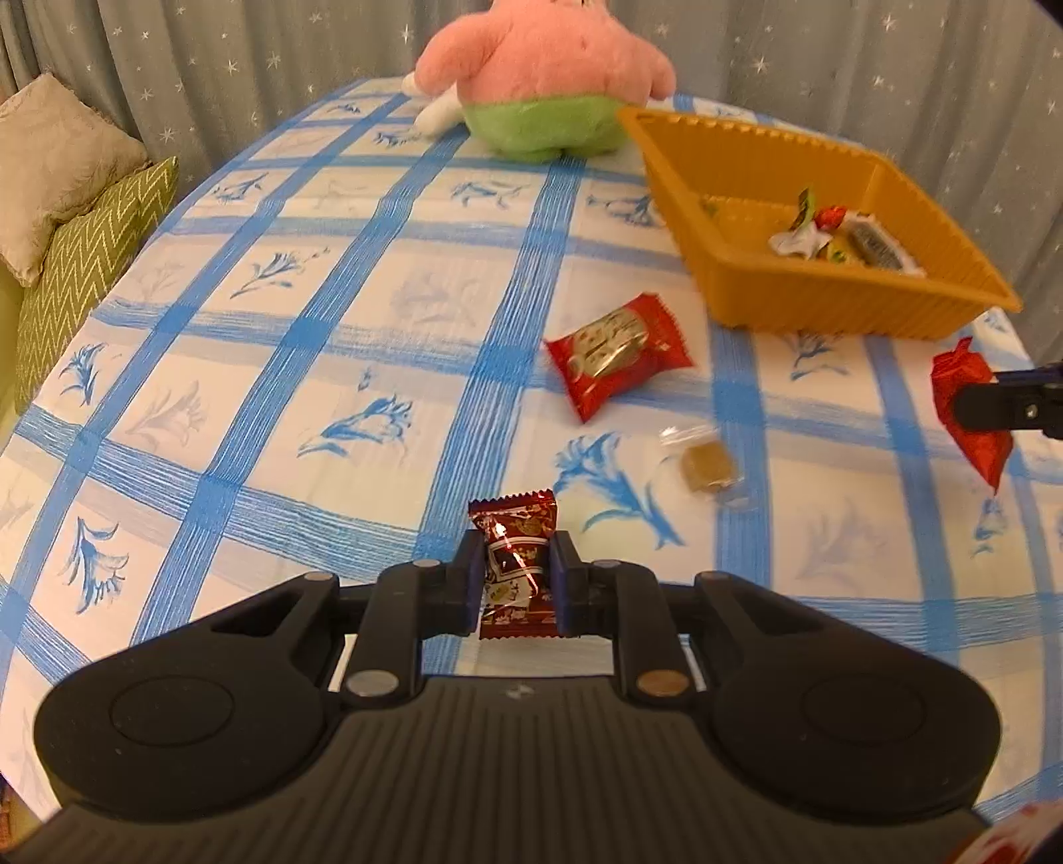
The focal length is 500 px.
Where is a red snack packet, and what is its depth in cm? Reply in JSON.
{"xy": [632, 343], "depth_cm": 21.4}
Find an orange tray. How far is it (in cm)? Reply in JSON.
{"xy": [725, 181], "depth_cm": 34.7}
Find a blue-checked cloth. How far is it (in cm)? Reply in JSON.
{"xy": [319, 364], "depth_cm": 25.1}
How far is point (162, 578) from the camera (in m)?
0.176
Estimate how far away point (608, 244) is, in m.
0.313
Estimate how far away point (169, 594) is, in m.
0.172
